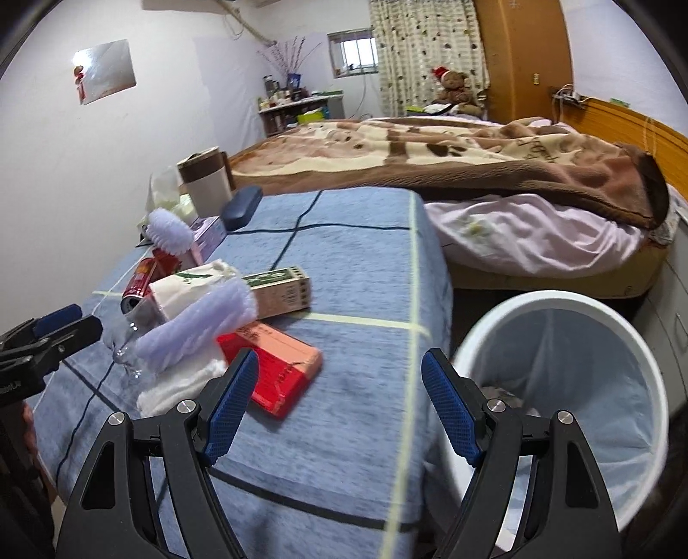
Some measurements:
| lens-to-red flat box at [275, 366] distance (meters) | 0.181 |
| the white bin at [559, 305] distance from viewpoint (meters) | 0.188 |
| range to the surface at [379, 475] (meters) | 0.127 |
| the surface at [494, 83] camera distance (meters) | 1.403 |
